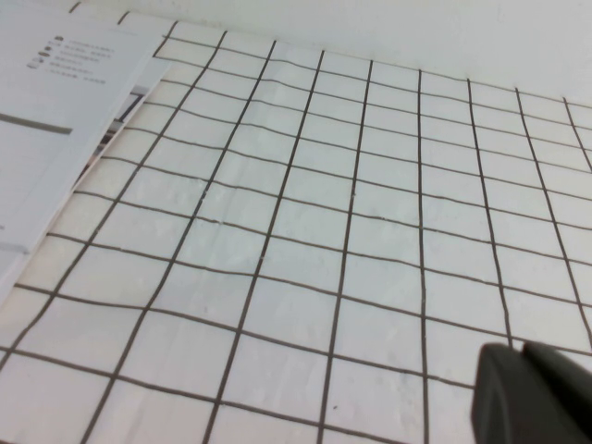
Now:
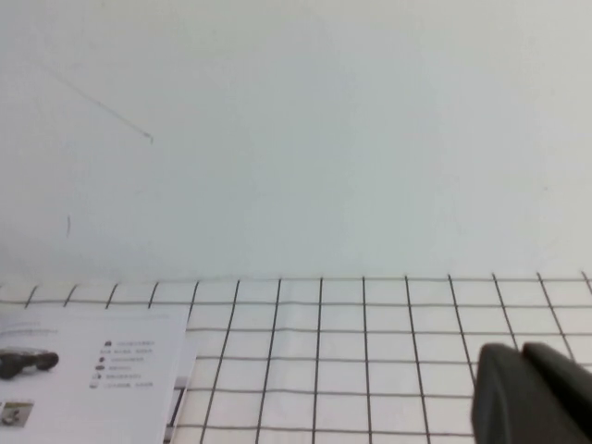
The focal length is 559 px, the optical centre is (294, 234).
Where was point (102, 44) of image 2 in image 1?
out of view
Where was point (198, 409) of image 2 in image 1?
[156, 120]
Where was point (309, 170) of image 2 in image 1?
out of view
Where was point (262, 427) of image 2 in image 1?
[229, 150]
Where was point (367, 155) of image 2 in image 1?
out of view
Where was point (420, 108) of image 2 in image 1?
out of view
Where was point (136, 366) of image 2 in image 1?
[88, 65]
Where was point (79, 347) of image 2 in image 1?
[22, 34]
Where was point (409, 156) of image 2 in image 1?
out of view
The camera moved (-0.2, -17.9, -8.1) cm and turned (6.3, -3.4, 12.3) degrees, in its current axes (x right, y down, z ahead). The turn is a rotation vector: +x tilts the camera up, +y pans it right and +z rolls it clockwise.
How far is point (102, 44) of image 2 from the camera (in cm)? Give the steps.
Same point in image 1: out of view, so can't triangulate
Depth ~ 49.5 cm
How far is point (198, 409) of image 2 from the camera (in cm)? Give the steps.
Same point in image 1: (156, 120)
Lens distortion: small
Without the rotation = (156, 120) rotated by (-6.3, 3.4, -12.3) degrees = (178, 211)
Shift in y = 211 - 409 = -198 px
Pixels from centre = 211 - 234 = -23 px
Depth = (focal length * move down - pixels from centre * move ahead) / shift = (559 * (-17.9) - (-23) * (-8.1)) / (-198) = (-10006.1 - 186.3) / (-198) = -10192.4 / (-198) = 51.5 cm
